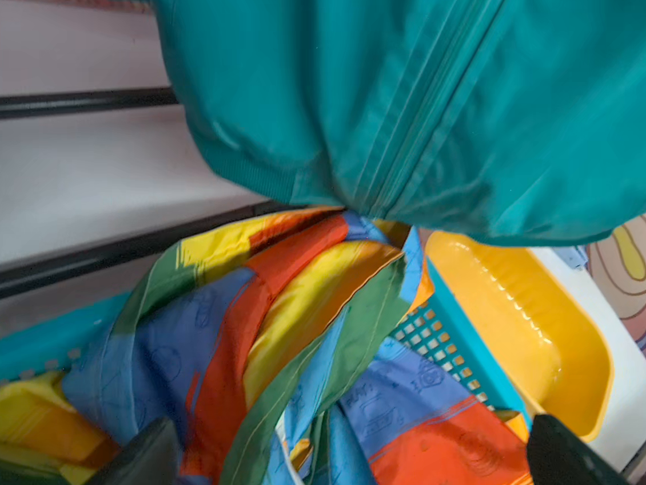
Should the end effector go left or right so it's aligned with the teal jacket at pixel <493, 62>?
right
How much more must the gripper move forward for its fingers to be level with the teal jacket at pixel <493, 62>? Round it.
about 10 centimetres
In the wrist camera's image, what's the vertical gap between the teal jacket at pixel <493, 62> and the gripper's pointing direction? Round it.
up 7 centimetres
